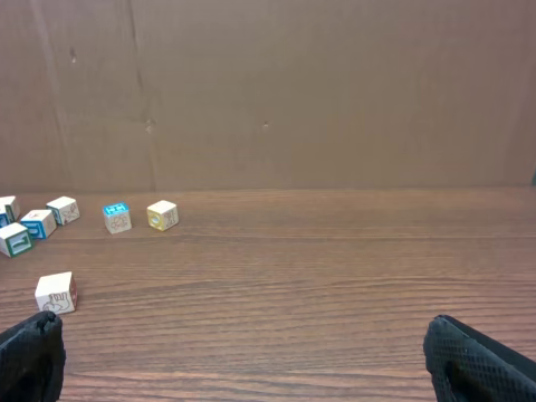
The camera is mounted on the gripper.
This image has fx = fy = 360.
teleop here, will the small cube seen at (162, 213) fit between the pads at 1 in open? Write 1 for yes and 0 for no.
0
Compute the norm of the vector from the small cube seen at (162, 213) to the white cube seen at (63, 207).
6.0 in
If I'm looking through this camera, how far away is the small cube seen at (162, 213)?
19.7 in
